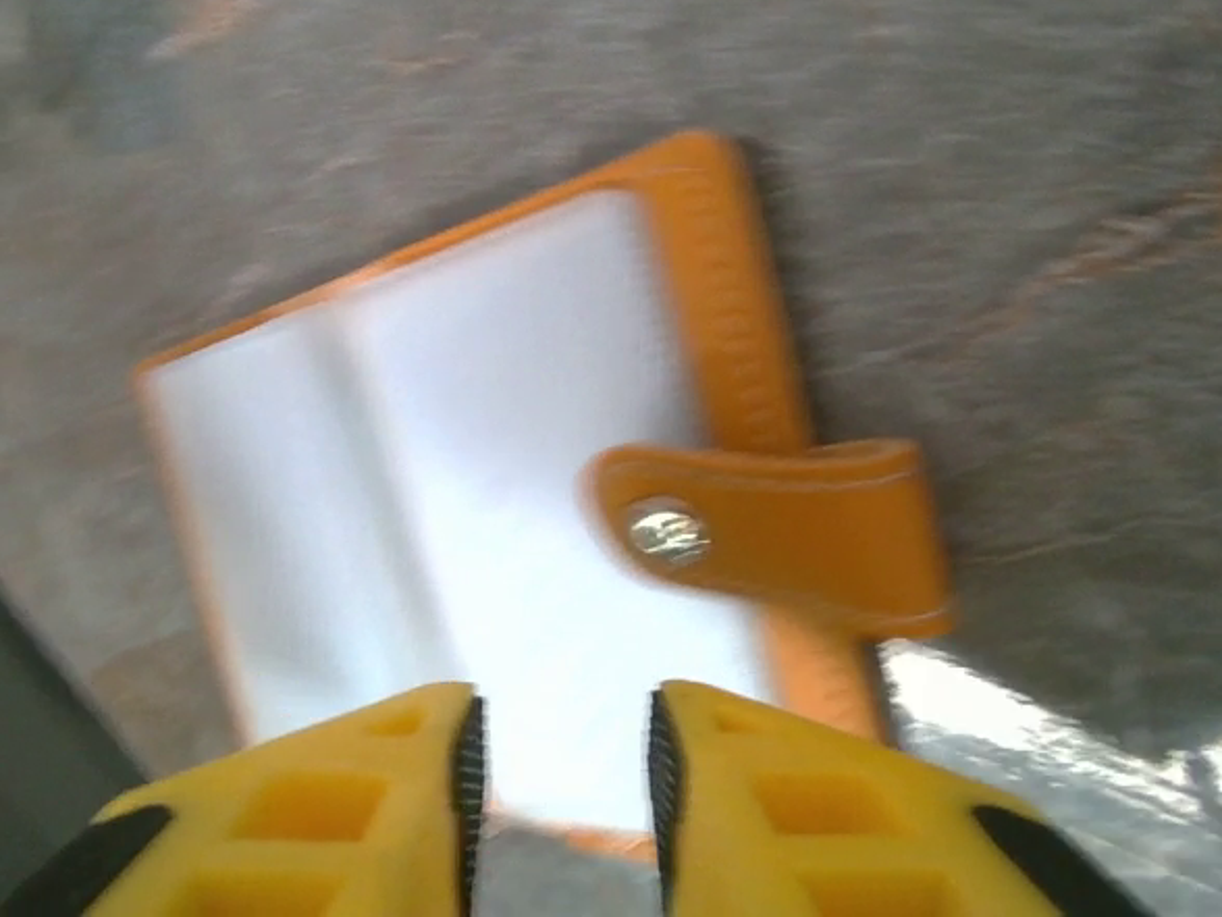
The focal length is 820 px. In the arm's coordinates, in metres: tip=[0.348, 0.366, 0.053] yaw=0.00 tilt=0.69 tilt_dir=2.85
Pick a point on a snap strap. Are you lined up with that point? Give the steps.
Snap strap: pixel (776, 527)
Going straight down, the gripper lands at: (671, 635)
Offset right in the image: about 0.017 m
Offset up in the image: about 0.022 m
Image right, in the arm's axes = (cos(yaw), sin(yaw)) = (cos(0.00), sin(0.00)) = (1.000, 0.000)
Image up, in the arm's axes = (-sin(yaw), cos(yaw)) = (0.000, 1.000)
Move = offset right * image right + offset up * image up = 0.017 * (1.000, 0.000) + 0.022 * (0.000, 1.000) = (0.017, 0.022) m
New position = tip + move = (0.348, 0.366) + (0.017, 0.022) = (0.365, 0.388) m
Length of the move = sqrt(0.017^2 + 0.022^2) = 0.028 m
Lined up (within 0.02 m)? 0.028 >= 0.02, so no
